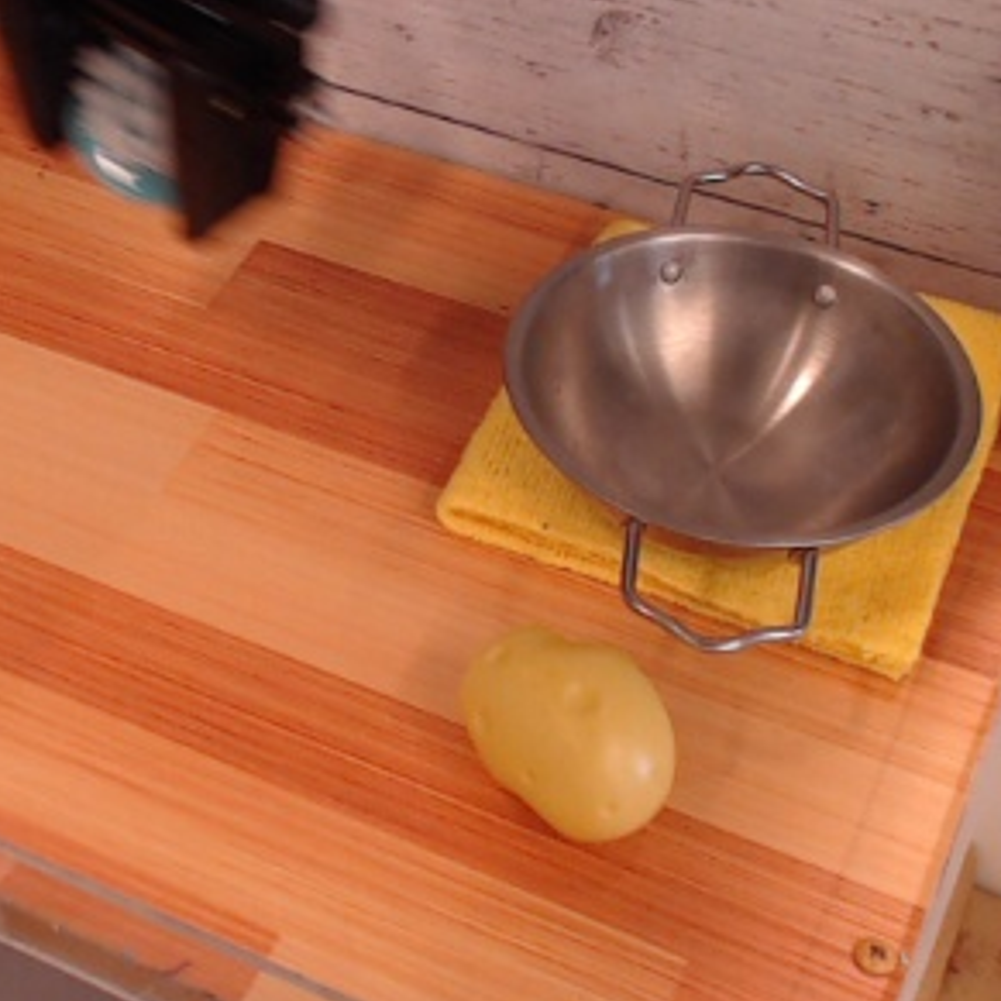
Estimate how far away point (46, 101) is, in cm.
47.8
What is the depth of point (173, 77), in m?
0.428
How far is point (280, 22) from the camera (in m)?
0.407
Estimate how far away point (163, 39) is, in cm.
44.0
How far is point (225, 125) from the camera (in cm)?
43.2
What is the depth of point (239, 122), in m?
0.435
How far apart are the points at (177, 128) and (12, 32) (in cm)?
5.2
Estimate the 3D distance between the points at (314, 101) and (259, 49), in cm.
1.6
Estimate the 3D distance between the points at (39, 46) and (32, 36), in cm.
0.4
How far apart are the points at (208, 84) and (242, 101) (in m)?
0.012
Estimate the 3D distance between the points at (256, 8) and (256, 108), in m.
0.026
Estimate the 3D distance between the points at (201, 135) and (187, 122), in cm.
0.4
